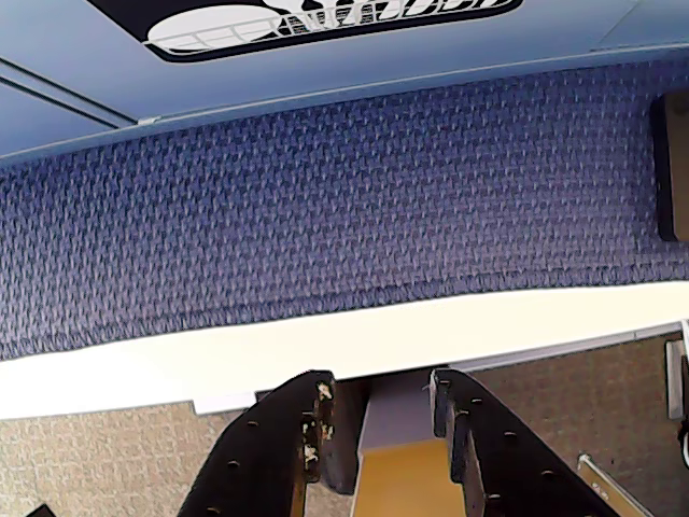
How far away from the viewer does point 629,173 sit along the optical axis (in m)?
0.355

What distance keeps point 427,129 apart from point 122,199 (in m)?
0.162

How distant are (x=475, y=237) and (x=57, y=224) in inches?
8.63

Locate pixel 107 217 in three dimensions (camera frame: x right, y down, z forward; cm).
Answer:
(-13.7, -2.0, 36.3)

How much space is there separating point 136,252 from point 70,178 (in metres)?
0.053

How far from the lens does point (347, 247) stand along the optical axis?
0.361 metres

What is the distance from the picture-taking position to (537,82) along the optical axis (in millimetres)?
351

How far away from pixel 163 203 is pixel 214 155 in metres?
0.037

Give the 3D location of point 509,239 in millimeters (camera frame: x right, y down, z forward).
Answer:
(71, -8, 359)

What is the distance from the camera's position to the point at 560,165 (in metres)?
0.355

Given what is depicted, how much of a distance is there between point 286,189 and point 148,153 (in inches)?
2.94

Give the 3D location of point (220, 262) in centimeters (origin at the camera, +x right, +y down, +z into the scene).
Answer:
(-7.7, 0.4, 36.3)

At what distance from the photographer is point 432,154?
355 mm

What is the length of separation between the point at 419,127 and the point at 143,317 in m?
0.174

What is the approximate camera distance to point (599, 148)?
0.353m

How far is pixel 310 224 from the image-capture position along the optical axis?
360mm

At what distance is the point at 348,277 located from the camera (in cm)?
36.2

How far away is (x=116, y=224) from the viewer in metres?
0.363
